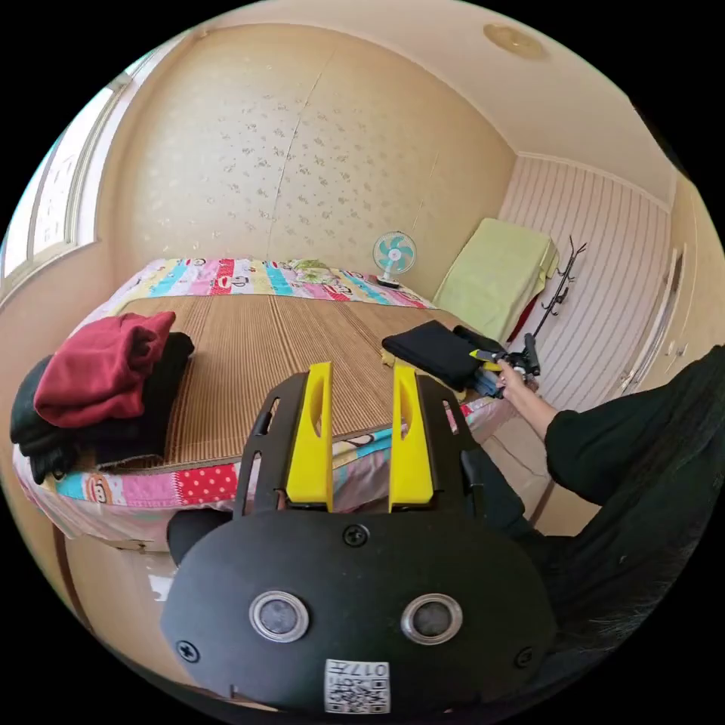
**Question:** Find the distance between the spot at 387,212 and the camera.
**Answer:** The camera sees the spot at 387,212 at a depth of 1.64 m.

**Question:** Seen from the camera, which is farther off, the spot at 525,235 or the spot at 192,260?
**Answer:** Of the two, the spot at 525,235 and the spot at 192,260, the farther is the spot at 525,235.

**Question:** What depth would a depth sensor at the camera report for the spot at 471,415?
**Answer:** From the viewpoint of this photo, the spot at 471,415 is 0.68 m away.

